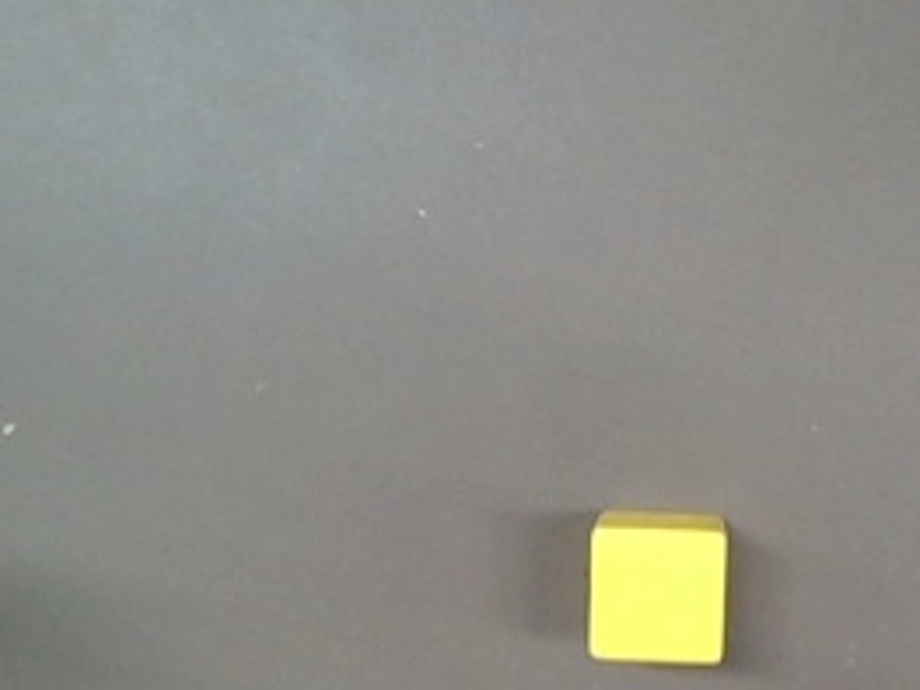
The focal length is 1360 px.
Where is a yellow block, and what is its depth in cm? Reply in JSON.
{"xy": [655, 558], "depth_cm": 50.7}
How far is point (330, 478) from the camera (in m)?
0.548
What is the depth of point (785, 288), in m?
0.533
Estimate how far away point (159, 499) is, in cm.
55.1
